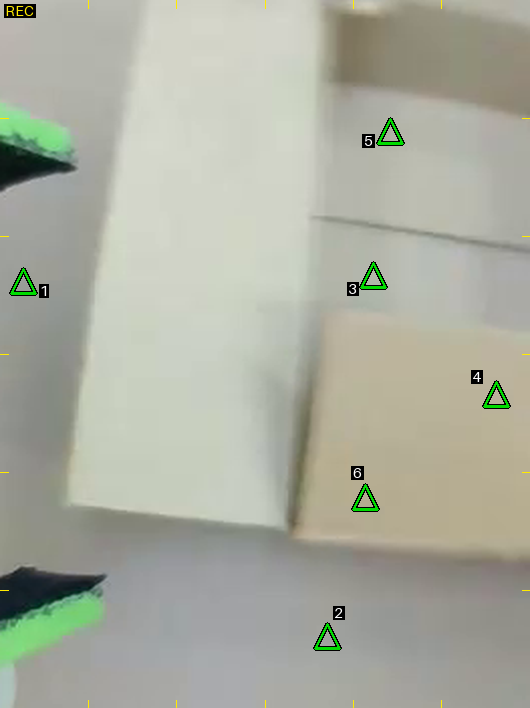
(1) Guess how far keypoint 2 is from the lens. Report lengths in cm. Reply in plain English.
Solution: Judging by eye, keypoint 2 is 46.5 centimeters from the camera.
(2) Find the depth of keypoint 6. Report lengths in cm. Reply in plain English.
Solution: The scene depth at keypoint 6 is 36.5 centimeters.
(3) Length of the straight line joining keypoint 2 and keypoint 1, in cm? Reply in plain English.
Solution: A straight line from keypoint 2 to keypoint 1 would be 31.8 centimeters long.
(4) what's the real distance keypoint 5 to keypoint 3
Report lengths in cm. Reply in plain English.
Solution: Between keypoint 5 and keypoint 3, the distance is 12.0 centimeters.
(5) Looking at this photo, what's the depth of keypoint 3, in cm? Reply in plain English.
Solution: Keypoint 3 lies at roughly 51.6 centimeters from the camera.
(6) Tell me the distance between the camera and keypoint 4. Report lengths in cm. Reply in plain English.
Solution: Judging by eye, keypoint 4 is 36.0 centimeters from the camera.
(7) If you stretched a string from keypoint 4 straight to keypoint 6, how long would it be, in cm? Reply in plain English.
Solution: The 3D distance between keypoint 4 and keypoint 6 comes to 8.4 centimeters.
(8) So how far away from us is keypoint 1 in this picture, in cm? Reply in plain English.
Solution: The scene depth at keypoint 1 is 49.0 centimeters.
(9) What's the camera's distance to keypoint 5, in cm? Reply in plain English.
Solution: Relative to the camera, keypoint 5 sits at a depth of 54.4 centimeters.
